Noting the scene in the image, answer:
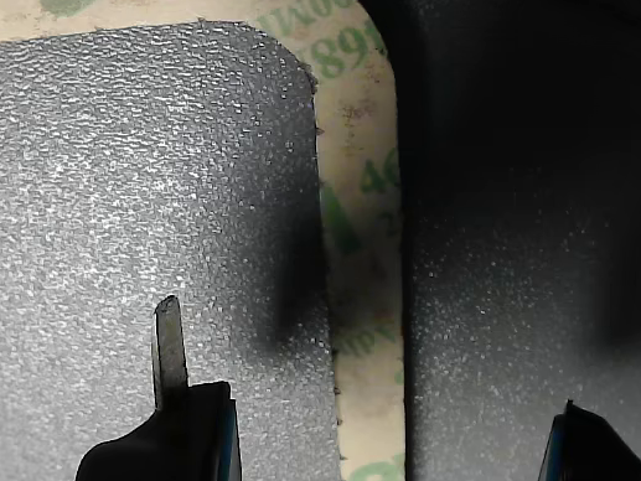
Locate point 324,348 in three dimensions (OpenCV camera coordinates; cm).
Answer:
(0.1, 1.7, 13.5)

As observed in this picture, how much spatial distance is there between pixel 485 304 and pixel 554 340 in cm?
1.4

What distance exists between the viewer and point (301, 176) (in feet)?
0.404

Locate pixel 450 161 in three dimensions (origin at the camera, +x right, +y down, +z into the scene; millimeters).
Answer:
(19, -11, 121)

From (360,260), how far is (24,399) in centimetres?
6.8

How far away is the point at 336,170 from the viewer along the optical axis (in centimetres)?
12.1

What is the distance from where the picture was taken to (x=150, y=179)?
124mm

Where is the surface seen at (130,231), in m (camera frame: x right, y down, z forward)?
(-0.029, -0.001, 0.128)

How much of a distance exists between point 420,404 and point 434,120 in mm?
49

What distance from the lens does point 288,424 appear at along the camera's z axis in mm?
143

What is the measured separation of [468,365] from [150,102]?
0.065 metres

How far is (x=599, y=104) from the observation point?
116mm

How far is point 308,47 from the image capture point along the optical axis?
11.3 centimetres

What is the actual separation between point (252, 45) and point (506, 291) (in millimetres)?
54

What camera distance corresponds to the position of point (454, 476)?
0.146 m

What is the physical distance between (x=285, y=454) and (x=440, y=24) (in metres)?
0.078

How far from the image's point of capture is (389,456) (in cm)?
14.0

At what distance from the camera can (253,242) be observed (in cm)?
12.8
